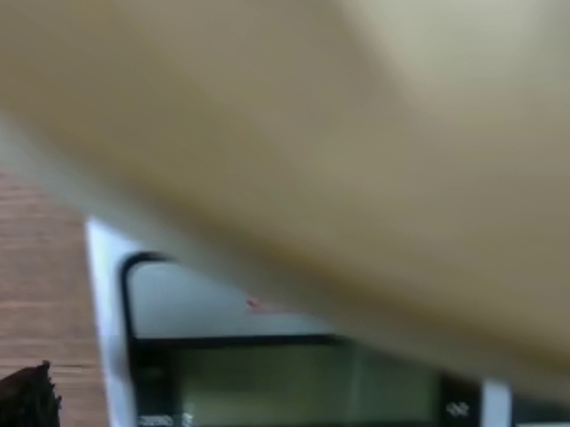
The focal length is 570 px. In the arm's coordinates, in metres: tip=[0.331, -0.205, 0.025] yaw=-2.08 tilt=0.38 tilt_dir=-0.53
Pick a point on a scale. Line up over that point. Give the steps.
Scale: at (277, 420)
Going straight down, the gripper lands at: (330, 374)
Error right in the picture ~ -0.010 m
Error up in the picture ~ -0.010 m
Picture right, in the arm's axes = (cos(yaw), sin(yaw)) = (cos(-2.08), sin(-2.08)) = (-0.487, -0.873)
Picture up, in the arm's axes = (-sin(yaw), cos(yaw)) = (0.873, -0.487)
Move = error right * picture right + error up * picture up = -0.010 * (-0.487, -0.873) + (-0.010) * (0.873, -0.487) = (-0.004, 0.014) m
Target = tip + move = (0.331, -0.205) + (-0.004, 0.014) = (0.327, -0.191) m
Length of the move = sqrt((-0.004)**2 + 0.014**2) = 0.015 m
Lined up before moving (within 0.02 m)? 0.015 < 0.02, so yes
